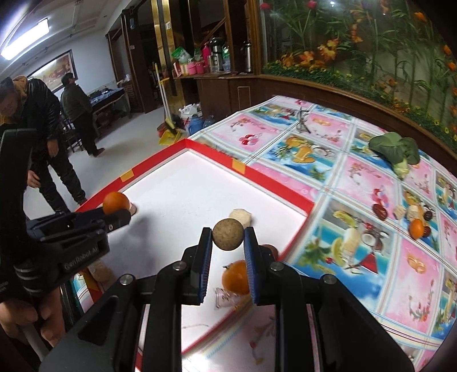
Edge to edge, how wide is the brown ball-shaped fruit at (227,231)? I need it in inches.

0.8

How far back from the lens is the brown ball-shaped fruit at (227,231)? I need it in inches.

4.1

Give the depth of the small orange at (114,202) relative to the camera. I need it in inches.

6.5

